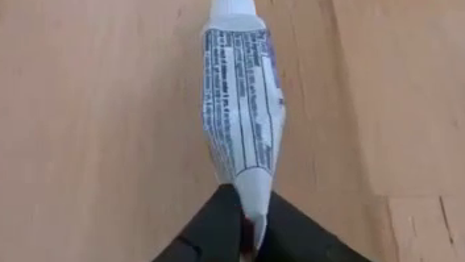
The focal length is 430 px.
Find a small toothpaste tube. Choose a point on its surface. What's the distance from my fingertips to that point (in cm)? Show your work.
Where the fingertips would meet: at (251, 201), depth ~ 10.9 cm
Small toothpaste tube: at (244, 111), depth ~ 10.5 cm
Ahead = object depth - fingertip depth = 10.5 - 10.9 = -0.4 cm
Right of the fingertips ~ -0.2 cm
Down from the fingertips ~ -2.3 cm
Total distance = sqrt(ahead**2 + right**2 + down**2) = sqrt((-0.4)**2 + (-0.2)**2 + (-2.3)**2) = 2.3 cm
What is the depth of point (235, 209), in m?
0.089
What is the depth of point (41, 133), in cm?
13.2
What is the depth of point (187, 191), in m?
0.125
